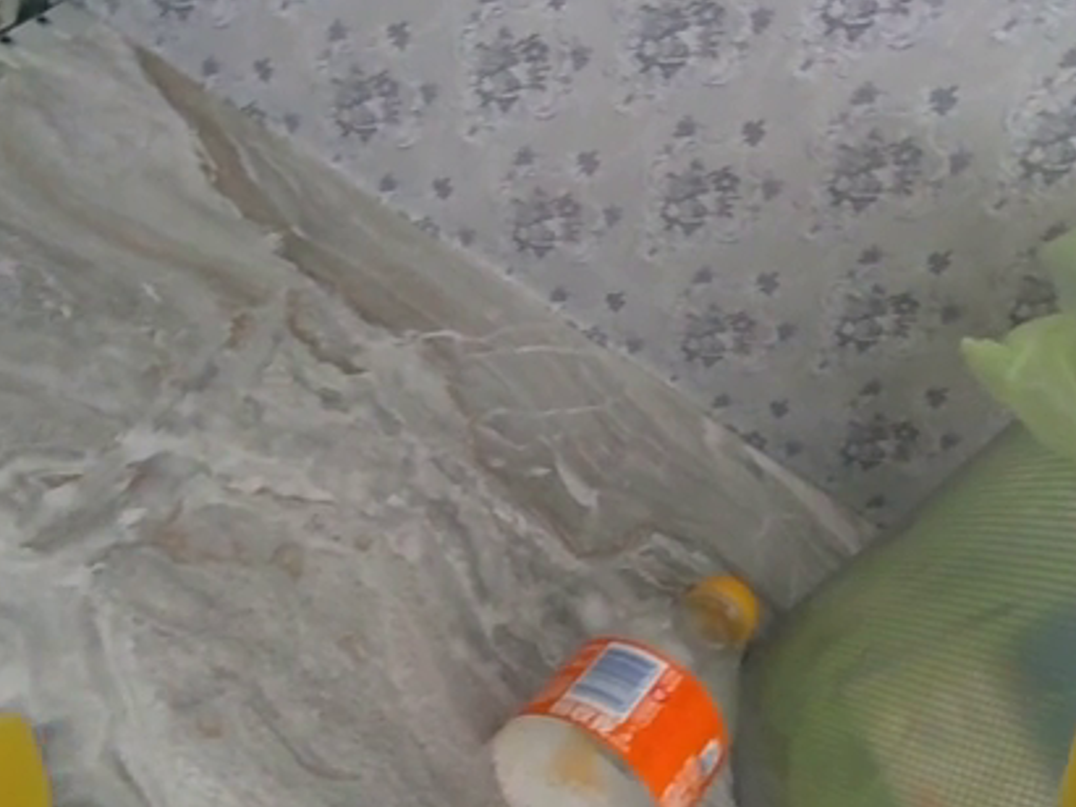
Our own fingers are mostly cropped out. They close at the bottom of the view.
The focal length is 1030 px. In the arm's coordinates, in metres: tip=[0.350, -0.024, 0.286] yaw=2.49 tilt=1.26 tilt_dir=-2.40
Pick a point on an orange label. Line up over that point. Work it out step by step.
Orange label: pixel (619, 690)
Where the gripper would land: below the image
Offset right in the image ~ 0.141 m
Offset up in the image ~ 0.137 m
Image right, in the arm's axes = (cos(yaw), sin(yaw)) = (cos(2.49), sin(2.49)) = (-0.795, 0.606)
Image up, in the arm's axes = (-sin(yaw), cos(yaw)) = (-0.606, -0.795)
Move = offset right * image right + offset up * image up = 0.141 * (-0.795, 0.606) + 0.137 * (-0.606, -0.795) = (-0.195, -0.023) m
Target = tip + move = (0.350, -0.024) + (-0.195, -0.023) = (0.155, -0.047) m
Length of the move = sqrt((-0.195)**2 + (-0.023)**2) = 0.196 m
Already lined up (within 0.02 m)? 0.196 >= 0.02, so no
